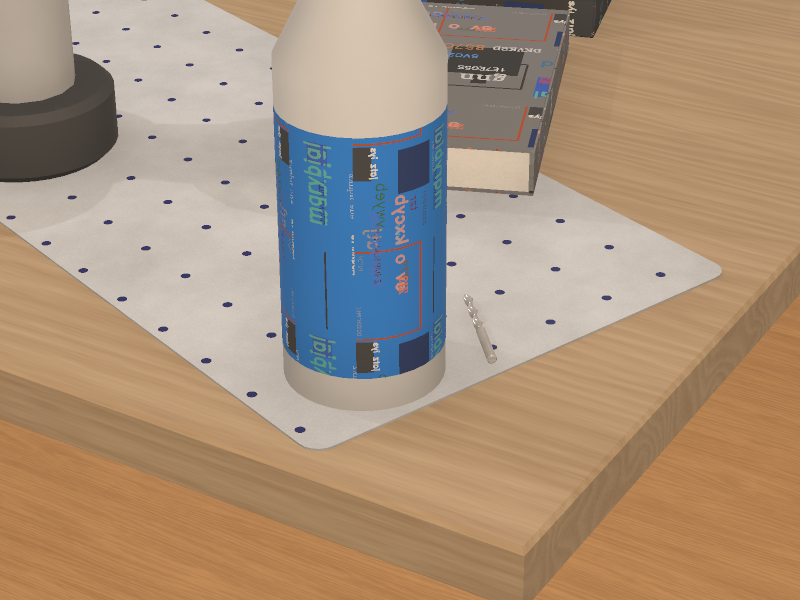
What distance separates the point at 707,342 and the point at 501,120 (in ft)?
0.616

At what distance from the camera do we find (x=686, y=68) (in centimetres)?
108.2

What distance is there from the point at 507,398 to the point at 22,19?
0.314 m

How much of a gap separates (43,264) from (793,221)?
1.131 feet

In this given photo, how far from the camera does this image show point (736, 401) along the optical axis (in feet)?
7.682

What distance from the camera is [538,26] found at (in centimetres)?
107.1

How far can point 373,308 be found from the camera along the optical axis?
764 millimetres

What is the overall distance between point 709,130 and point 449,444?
0.315m

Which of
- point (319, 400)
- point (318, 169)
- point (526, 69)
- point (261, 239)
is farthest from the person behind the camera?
point (526, 69)

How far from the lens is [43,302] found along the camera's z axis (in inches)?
34.04

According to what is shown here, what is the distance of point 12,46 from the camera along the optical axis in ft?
3.098

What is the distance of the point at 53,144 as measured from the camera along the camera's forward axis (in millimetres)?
955

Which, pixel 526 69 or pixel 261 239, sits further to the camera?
pixel 526 69

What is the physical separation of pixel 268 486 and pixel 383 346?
2.75 inches

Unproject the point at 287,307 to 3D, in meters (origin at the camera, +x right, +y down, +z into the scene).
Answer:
(-0.044, 0.003, 0.784)

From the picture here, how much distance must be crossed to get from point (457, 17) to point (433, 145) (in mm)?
351

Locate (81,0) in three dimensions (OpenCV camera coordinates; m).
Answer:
(-0.187, -0.176, 1.170)

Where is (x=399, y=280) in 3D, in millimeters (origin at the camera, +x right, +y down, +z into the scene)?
(0, -7, 761)

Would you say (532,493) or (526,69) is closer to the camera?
(532,493)

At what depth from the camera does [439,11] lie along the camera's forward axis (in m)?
1.090

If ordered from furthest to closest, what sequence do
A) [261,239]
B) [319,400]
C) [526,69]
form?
[526,69] → [261,239] → [319,400]

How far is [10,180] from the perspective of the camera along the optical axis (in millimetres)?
961

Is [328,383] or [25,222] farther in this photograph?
[25,222]
